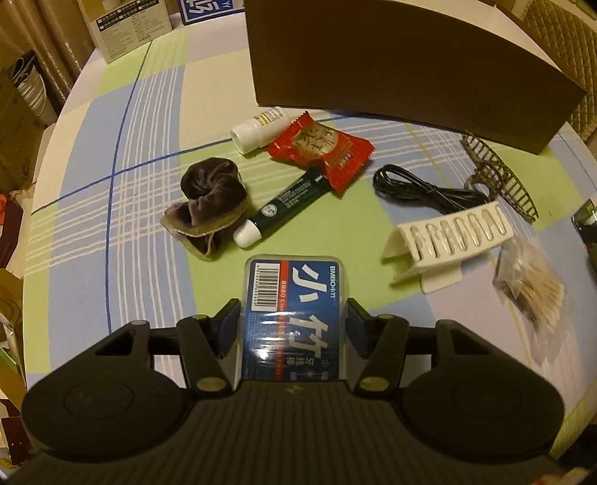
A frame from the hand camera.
Depth-wise, point (135, 41) or point (94, 202): which comes first? point (94, 202)
Need depth of point (282, 119) from the camera. about 214mm
Relative to the camera, is point (238, 256) nearer than point (464, 165)? Write 1 for yes and 0 for no. 1
What's the z-distance of point (423, 142) from the camera? about 232mm
distance from camera to point (351, 85)? about 212mm
How much distance lies between point (282, 119) and point (423, 142), point to point? about 133mm
How far would I have to move to get from point (135, 41) to point (238, 256) in a straight line? about 431mm
